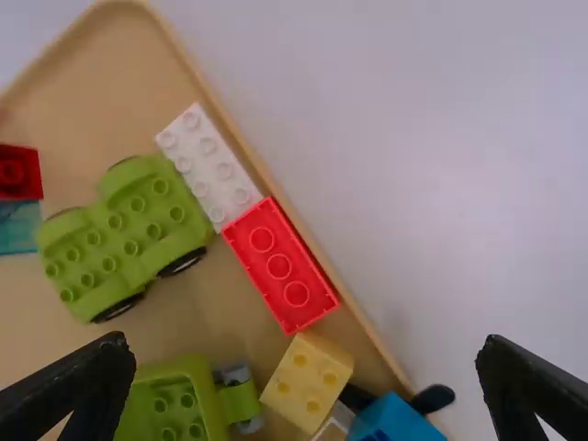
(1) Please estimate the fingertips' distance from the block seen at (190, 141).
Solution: 13.8 cm
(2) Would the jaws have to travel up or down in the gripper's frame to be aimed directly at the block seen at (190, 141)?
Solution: up
